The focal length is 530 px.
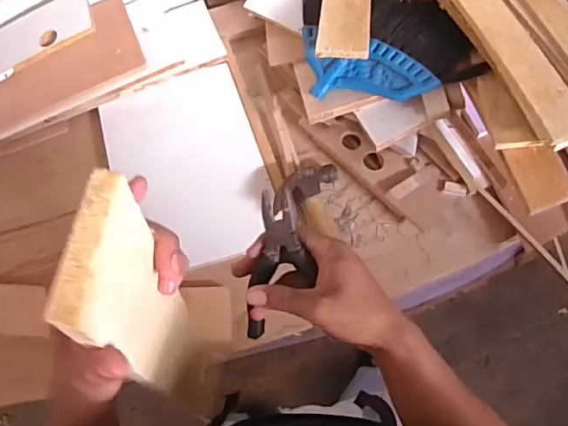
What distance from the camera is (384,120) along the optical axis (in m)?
0.787

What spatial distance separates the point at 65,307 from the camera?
0.216 metres

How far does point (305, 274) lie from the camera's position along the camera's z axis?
475 mm

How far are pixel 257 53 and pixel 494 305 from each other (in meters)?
0.964

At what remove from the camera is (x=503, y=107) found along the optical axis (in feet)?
2.294

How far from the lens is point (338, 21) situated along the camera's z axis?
77.7 cm

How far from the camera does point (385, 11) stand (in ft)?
2.691

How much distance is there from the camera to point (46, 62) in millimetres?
806

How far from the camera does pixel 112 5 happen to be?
34.41 inches

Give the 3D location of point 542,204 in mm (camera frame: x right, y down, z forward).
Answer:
(342, 1, 646)

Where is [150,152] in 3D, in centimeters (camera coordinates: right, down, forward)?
(-24.3, -10.8, 94.5)

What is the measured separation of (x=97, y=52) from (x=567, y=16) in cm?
92.9

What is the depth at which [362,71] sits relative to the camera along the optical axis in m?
0.797

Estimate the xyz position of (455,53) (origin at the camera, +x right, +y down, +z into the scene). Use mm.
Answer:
(264, -233, 753)
